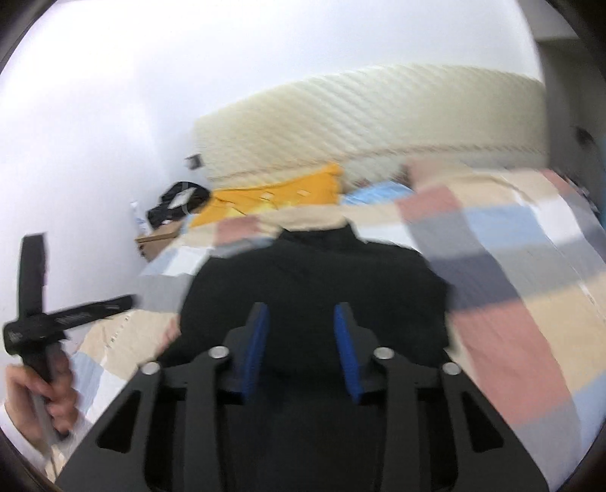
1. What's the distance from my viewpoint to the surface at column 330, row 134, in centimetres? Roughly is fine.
87
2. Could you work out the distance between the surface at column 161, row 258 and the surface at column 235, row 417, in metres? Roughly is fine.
0.79
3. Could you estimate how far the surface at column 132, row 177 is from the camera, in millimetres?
1132
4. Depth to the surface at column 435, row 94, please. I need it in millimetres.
633
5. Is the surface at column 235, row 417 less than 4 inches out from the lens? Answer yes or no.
No.
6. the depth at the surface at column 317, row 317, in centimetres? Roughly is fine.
30
